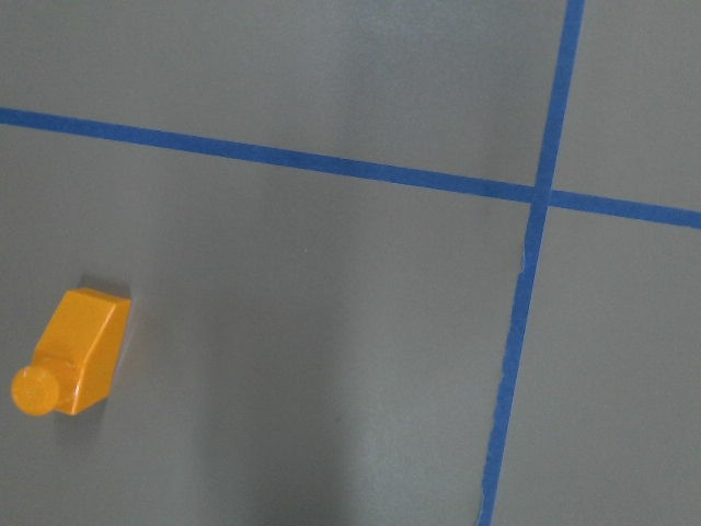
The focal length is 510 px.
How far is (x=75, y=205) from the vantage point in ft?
1.031

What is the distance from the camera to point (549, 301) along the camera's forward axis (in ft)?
0.996

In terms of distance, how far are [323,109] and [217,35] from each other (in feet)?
0.256

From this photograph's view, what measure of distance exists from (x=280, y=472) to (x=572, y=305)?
0.206 meters

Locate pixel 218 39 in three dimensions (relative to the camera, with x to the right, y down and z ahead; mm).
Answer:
(-80, -133, 305)

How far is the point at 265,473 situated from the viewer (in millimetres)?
317

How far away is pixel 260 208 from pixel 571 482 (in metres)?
0.253

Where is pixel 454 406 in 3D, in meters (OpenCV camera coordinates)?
(0.062, 0.088, 0.309)

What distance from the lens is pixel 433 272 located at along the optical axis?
0.306 metres

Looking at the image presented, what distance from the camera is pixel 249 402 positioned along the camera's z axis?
0.315m

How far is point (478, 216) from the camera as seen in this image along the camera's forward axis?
0.303 metres

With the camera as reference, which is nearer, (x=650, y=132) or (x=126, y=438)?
(x=650, y=132)

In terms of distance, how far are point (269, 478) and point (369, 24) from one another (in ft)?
0.930

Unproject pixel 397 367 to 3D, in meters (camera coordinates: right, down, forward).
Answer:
(0.028, 0.065, 0.310)

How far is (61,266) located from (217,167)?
117mm

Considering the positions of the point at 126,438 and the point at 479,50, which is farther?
the point at 126,438

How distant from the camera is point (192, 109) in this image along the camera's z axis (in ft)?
1.010

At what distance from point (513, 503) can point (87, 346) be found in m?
0.269

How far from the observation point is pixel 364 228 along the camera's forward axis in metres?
0.307

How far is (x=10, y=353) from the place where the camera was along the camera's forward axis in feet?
1.053
